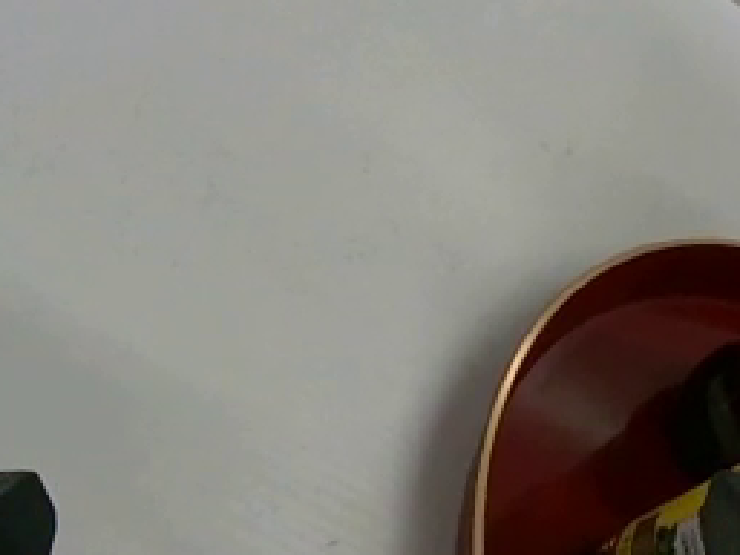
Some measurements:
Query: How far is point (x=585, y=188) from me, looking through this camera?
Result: Approximately 428 mm
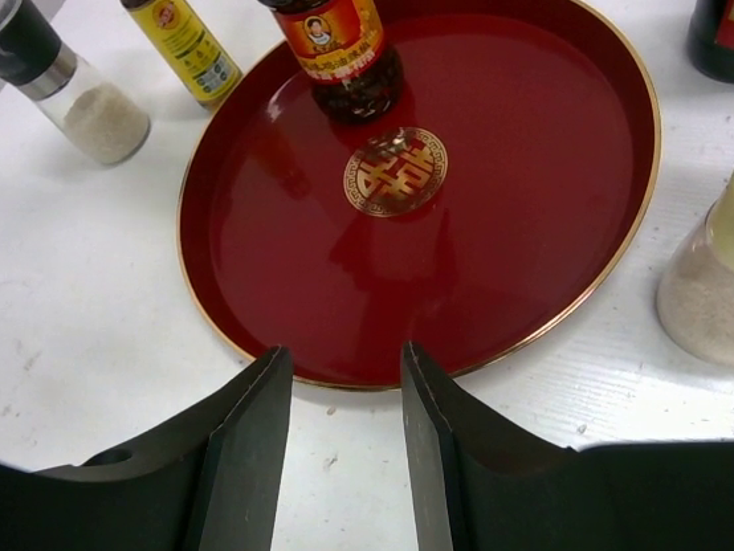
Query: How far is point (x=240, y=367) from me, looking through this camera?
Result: Approximately 322 mm
